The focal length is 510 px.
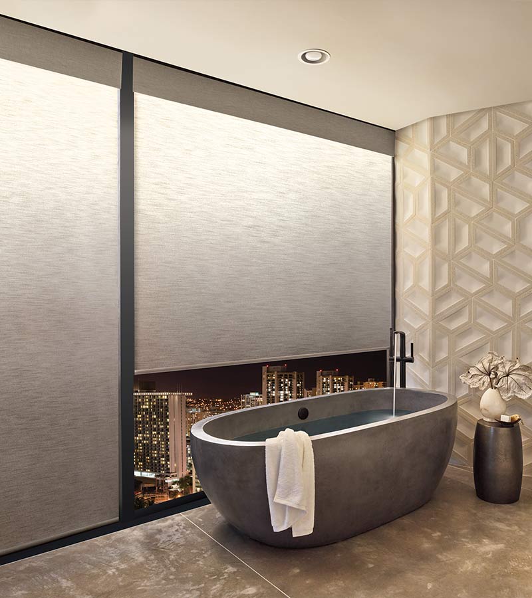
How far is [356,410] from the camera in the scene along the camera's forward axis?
12.1 feet

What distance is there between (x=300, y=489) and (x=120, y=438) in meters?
1.11

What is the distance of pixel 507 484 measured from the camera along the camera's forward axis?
309cm

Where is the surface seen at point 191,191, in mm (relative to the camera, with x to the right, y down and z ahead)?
(-452, -655, 3135)

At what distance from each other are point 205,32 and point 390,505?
2.65 m

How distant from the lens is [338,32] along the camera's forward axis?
2559mm

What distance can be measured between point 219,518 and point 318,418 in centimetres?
91

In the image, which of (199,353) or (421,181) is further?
(421,181)

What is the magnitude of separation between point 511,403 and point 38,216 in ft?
10.6

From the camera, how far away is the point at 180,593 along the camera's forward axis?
2.22m

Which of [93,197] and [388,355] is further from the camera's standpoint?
[388,355]

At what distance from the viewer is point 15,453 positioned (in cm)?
252

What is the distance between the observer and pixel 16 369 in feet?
8.27

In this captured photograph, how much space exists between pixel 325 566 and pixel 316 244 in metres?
2.14

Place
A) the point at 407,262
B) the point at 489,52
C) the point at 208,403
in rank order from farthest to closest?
the point at 407,262
the point at 208,403
the point at 489,52

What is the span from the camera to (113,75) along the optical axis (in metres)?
2.80

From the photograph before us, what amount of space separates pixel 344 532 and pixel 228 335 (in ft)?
4.35

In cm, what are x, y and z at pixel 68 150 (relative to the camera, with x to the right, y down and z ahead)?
(-103, -78, 268)

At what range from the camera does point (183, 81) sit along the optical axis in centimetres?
306

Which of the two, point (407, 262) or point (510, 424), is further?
point (407, 262)

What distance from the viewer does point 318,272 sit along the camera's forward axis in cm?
378

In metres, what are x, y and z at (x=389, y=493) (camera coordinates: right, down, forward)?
(0.66, 1.04, 2.75)

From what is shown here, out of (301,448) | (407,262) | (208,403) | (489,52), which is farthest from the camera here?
(407,262)
